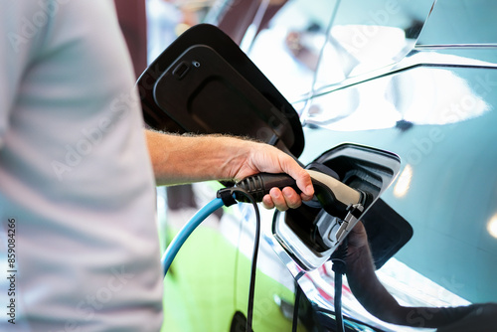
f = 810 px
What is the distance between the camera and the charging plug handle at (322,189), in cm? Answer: 109.2
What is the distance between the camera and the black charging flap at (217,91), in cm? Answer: 131.1
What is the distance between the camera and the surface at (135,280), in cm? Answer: 80.4
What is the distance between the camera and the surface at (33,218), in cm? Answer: 77.8
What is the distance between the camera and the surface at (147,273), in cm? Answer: 81.0
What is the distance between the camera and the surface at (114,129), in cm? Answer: 78.3
